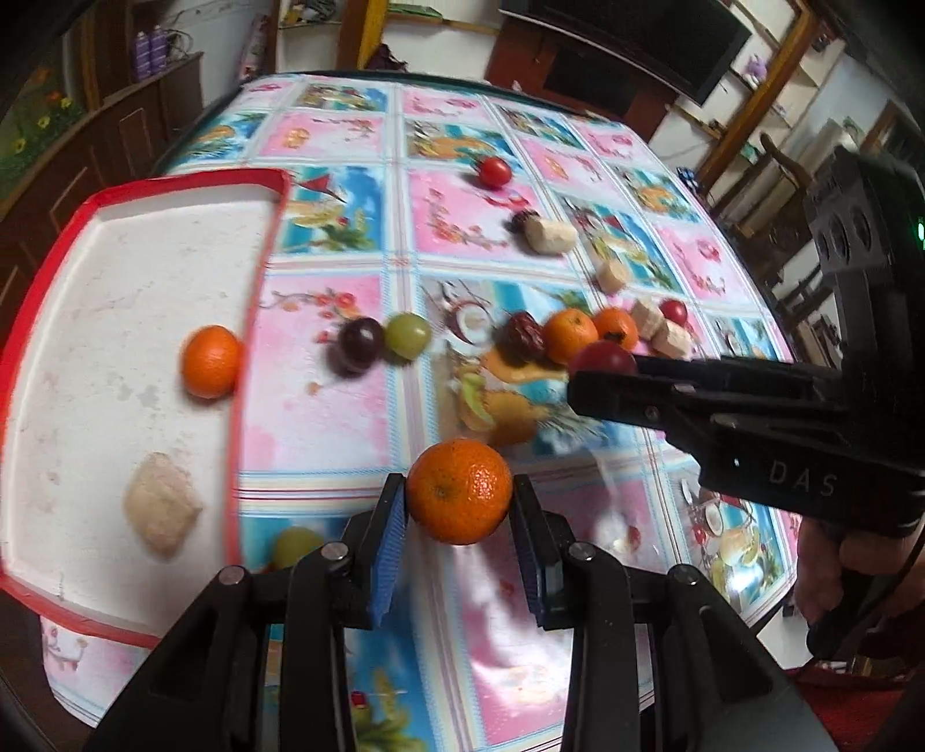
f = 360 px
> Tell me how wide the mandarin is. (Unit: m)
0.034 meters
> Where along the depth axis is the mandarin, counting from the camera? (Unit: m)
0.102 meters
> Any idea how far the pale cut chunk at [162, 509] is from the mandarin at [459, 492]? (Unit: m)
0.117 meters
